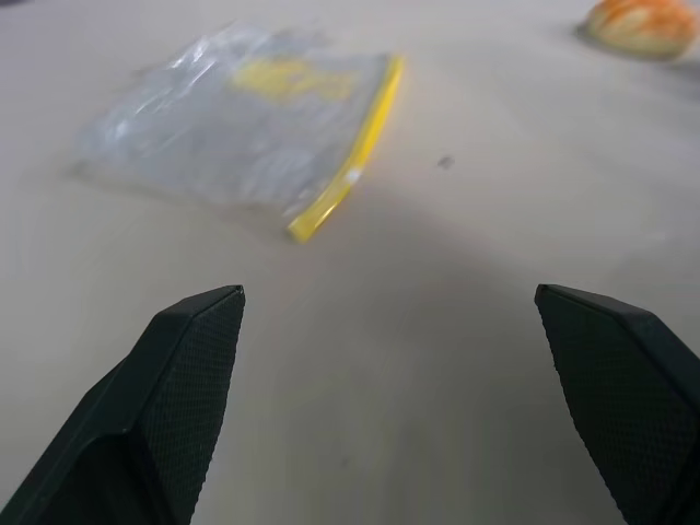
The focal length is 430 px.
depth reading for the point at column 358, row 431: 13.6 cm
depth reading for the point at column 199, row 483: 7.3 cm
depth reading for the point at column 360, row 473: 12.7 cm
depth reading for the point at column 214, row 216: 21.1 cm
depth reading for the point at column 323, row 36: 36.4 cm
